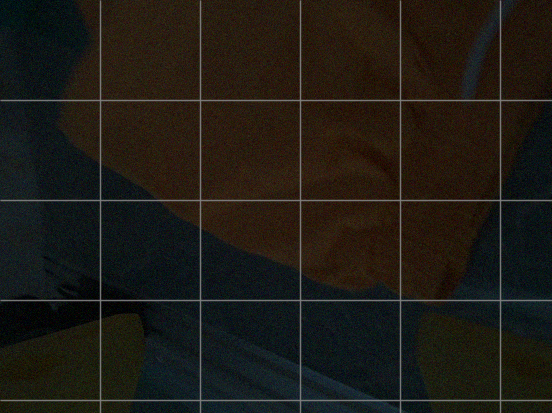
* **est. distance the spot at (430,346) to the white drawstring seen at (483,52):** 12.9 centimetres
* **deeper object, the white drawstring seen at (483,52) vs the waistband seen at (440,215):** The waistband
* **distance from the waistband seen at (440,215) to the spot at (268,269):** 15.1 centimetres
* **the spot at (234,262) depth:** 31.0 centimetres
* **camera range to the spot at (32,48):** 55.2 centimetres
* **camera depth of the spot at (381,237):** 18.5 centimetres
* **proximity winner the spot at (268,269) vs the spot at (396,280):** The spot at (396,280)
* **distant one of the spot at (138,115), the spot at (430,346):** The spot at (138,115)
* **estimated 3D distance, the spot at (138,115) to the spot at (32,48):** 37.3 centimetres
